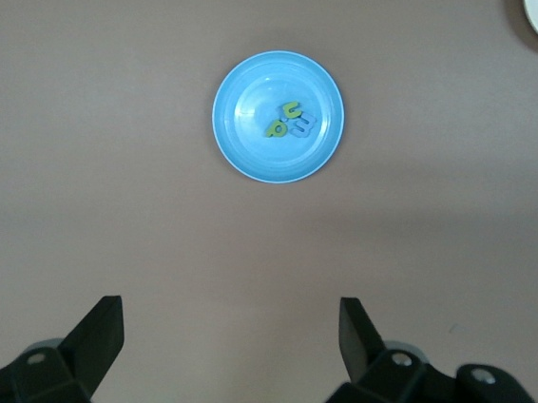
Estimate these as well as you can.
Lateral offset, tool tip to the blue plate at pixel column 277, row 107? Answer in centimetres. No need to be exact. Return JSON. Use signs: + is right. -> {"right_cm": 5}
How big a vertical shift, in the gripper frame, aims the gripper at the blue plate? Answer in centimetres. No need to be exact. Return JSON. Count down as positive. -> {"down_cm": -14}
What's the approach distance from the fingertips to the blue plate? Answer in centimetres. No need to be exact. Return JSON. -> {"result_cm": 42}
